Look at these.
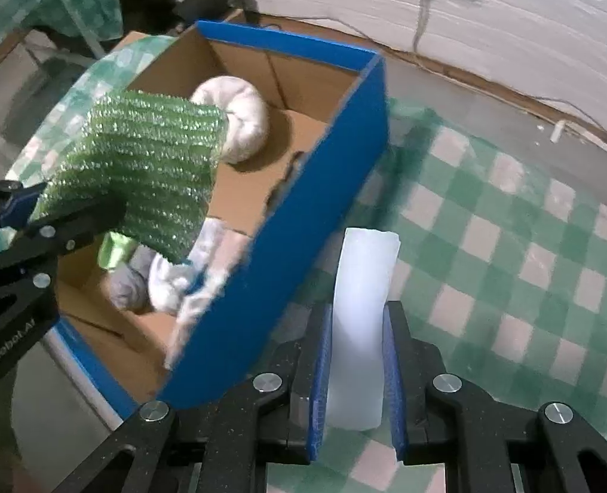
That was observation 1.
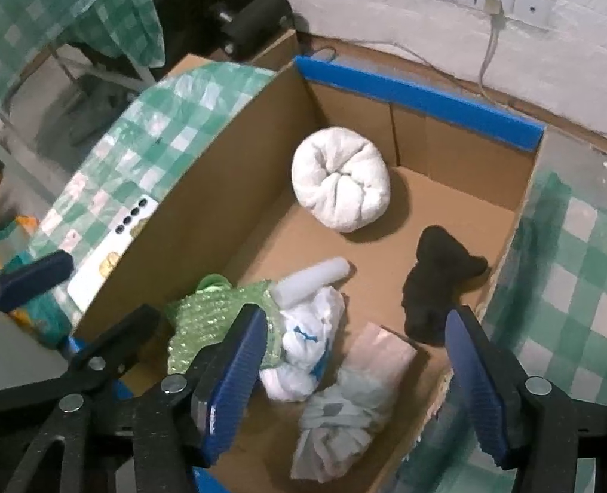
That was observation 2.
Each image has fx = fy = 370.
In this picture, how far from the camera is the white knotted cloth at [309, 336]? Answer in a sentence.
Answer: I'd say 0.264 metres.
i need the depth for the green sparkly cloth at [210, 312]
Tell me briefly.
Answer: Around 0.290 metres.
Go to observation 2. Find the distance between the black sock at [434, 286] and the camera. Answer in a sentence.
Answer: The camera is 0.249 metres from the black sock at [434, 286].
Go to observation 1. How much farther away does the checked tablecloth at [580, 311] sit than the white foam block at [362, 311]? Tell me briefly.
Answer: 0.133 metres, approximately.
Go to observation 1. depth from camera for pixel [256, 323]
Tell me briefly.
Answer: Roughly 0.254 metres from the viewpoint.
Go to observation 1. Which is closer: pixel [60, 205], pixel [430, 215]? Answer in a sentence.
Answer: Pixel [60, 205] is closer.
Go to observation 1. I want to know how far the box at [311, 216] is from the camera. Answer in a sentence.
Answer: It's about 0.257 metres away.
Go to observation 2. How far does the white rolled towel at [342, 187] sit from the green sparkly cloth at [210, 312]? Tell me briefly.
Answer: Best guess: 0.147 metres.
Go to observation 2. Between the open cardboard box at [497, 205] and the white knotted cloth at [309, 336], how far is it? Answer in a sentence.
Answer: It's about 0.199 metres.
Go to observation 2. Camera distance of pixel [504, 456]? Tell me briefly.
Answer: Maybe 0.060 metres.
